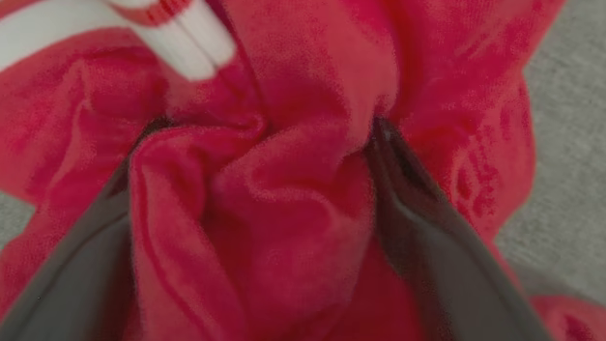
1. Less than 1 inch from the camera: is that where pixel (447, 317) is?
nope
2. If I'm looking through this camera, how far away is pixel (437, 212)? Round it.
The camera is 3 inches from pixel (437, 212).
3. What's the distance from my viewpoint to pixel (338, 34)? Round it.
It's about 3 inches away.
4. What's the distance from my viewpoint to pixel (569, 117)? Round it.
4 inches.
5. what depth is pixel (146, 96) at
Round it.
It's 4 inches away.
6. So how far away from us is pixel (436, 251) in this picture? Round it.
Looks like 3 inches.
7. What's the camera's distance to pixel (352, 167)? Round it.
Close to 4 inches.
